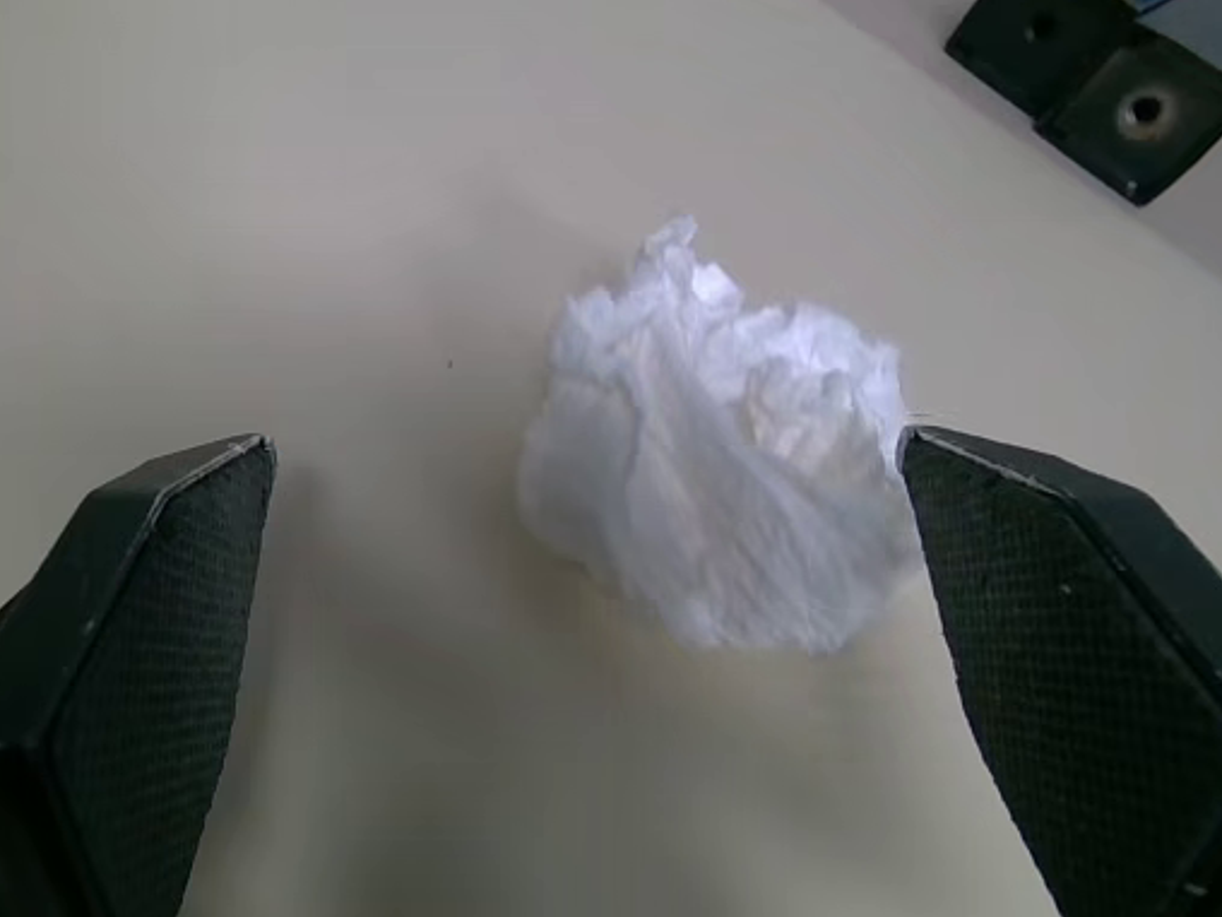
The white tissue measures 2 inches across.
